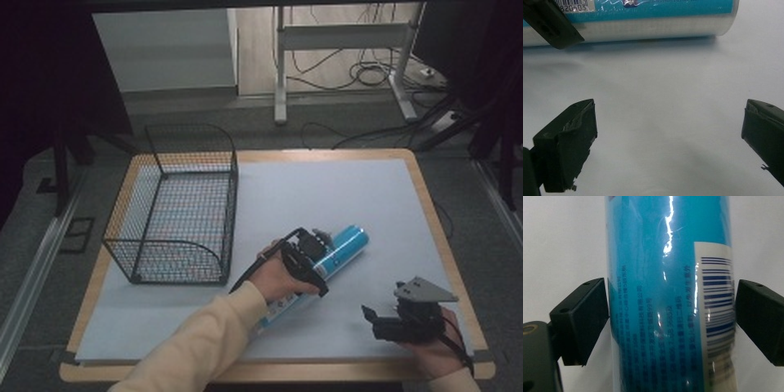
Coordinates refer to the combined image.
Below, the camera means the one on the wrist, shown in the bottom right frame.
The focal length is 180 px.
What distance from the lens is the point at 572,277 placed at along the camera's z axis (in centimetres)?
12.1

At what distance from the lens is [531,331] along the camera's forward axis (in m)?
0.065

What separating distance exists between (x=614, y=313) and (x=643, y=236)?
0.105ft

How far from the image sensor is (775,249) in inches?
4.76

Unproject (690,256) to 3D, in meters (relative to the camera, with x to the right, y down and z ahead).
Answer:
(0.014, -0.014, 0.066)

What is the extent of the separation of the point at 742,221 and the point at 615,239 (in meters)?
0.095

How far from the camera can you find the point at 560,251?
0.122 meters

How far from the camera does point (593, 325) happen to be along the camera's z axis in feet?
0.272

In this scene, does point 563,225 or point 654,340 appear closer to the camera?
point 654,340

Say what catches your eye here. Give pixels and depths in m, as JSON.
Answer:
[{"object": "can", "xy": [658, 257], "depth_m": 0.067}]

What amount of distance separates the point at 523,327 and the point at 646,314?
4.6 cm

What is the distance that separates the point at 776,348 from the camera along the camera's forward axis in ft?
0.228

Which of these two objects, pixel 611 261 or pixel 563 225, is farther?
pixel 563 225

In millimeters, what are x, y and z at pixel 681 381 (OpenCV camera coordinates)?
(10, 32, 65)

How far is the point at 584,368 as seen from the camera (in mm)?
122

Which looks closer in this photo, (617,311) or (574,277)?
(617,311)

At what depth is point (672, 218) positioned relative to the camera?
0.062 metres

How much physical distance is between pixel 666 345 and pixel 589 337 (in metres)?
0.036
